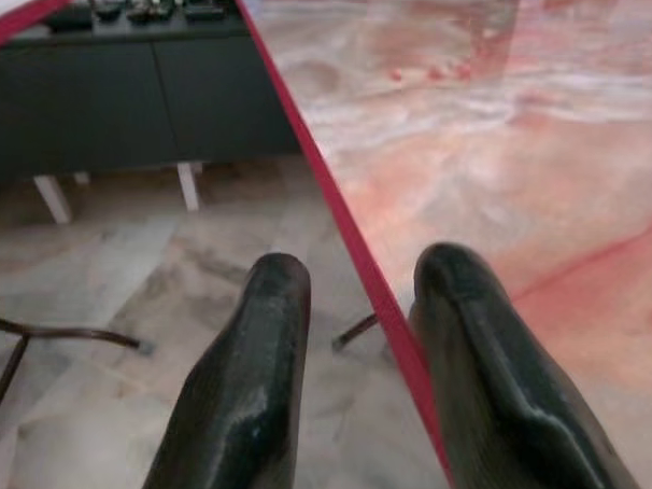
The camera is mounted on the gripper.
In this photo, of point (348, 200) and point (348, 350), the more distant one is point (348, 350).
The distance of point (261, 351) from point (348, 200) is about 102 millimeters.
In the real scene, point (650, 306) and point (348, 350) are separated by 899 millimeters, point to point.
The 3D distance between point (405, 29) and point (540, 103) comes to 179 millimeters.
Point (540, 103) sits 230 millimeters from the camera.
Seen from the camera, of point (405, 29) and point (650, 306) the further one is point (405, 29).
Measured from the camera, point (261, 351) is 64 millimeters away.
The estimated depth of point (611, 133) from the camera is 201 millimeters.
